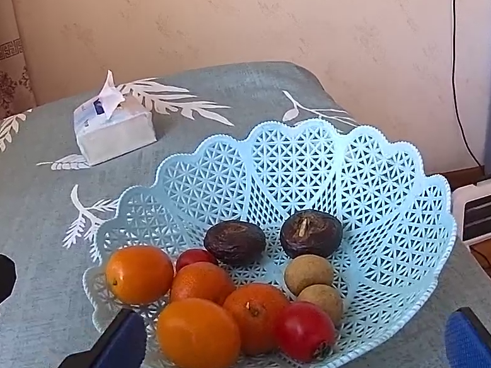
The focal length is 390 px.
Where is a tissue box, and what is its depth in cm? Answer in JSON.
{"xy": [101, 138], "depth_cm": 41.1}
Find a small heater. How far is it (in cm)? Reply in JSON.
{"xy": [483, 207], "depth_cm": 122.7}
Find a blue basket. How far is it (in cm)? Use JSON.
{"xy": [399, 238], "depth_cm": 23.3}
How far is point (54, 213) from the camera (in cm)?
34.3
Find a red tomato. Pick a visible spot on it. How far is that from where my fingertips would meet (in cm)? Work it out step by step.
Where the fingertips would meet: pixel (294, 313), depth ≈ 12.9 cm
Red tomato: pixel (304, 332), depth ≈ 17.1 cm
Ahead = object depth − fingertip depth = 17.1 − 12.9 = 4.2 cm
Right of the fingertips ≈ 0.5 cm
Down from the fingertips ≈ 2.1 cm
Straight-line distance = √(ahead² + right² + down²) = √(4.2² + 0.5² + 2.1²) = 4.7 cm
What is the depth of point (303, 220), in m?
0.24
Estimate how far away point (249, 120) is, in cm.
47.4
